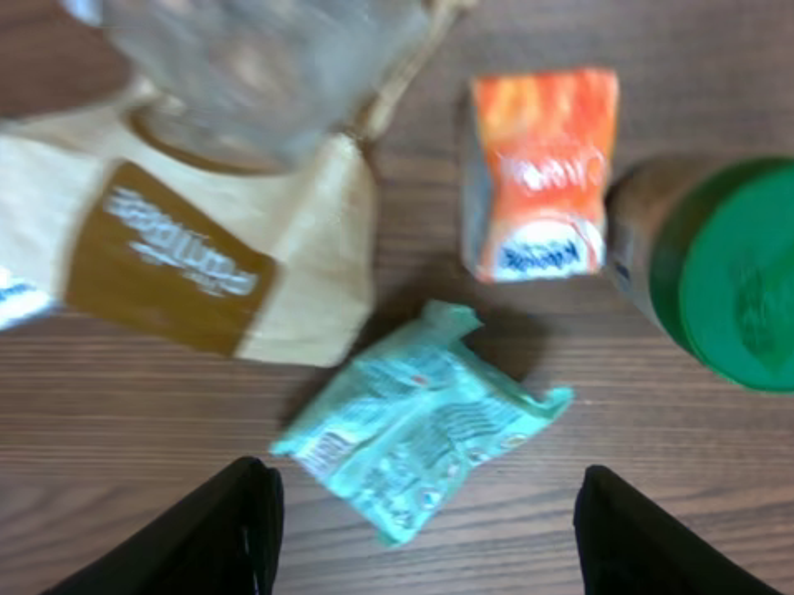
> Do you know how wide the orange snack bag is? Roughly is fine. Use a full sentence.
The estimated width of the orange snack bag is 5 cm.
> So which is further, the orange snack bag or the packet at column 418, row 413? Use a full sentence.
Of the pair the orange snack bag and the packet at column 418, row 413, the one farther out is the packet.
